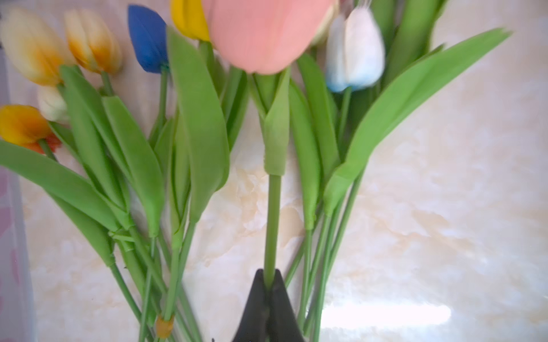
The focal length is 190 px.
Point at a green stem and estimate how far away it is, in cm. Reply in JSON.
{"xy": [271, 226], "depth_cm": 8.0}
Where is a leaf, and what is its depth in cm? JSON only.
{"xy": [427, 76], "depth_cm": 10.7}
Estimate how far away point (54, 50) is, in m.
0.132
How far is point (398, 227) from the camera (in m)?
0.154
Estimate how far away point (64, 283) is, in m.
0.190
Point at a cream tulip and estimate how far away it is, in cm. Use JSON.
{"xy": [94, 45], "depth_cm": 14.7}
